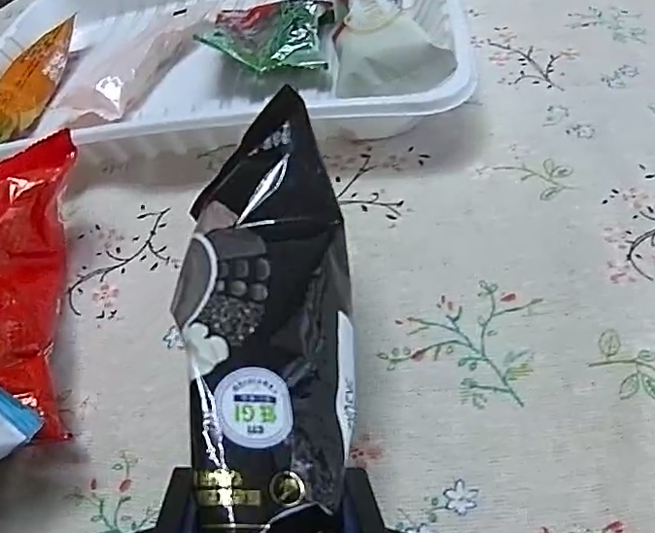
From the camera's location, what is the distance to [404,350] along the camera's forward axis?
17.7cm

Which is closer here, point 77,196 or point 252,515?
point 252,515

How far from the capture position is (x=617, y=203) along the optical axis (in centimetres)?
19.9

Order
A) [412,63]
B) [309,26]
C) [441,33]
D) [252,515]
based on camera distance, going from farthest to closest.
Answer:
1. [309,26]
2. [441,33]
3. [412,63]
4. [252,515]

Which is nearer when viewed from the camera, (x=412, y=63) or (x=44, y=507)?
(x=44, y=507)

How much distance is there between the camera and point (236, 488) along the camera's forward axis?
100 millimetres

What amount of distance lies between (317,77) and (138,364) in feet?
0.53

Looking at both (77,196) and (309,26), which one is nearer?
(77,196)

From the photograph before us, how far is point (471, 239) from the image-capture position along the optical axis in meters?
0.20

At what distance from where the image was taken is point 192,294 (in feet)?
0.41

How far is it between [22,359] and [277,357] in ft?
0.33

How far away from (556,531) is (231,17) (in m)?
0.29

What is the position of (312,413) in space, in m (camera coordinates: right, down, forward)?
(-0.003, 0.027, 0.108)

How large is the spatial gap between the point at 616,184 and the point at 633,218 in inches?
0.70

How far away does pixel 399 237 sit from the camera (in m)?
0.20

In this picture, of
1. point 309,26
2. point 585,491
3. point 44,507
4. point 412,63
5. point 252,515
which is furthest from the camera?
point 309,26

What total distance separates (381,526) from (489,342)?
0.301 ft

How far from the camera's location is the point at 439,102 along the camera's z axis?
205 millimetres

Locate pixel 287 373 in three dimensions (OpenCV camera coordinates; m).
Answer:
(-0.008, 0.020, 0.111)

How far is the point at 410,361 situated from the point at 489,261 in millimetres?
46

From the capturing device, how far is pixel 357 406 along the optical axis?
0.17 metres

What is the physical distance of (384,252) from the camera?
202mm

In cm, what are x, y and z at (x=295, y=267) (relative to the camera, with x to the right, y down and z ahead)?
(-0.7, 0.0, 12.6)
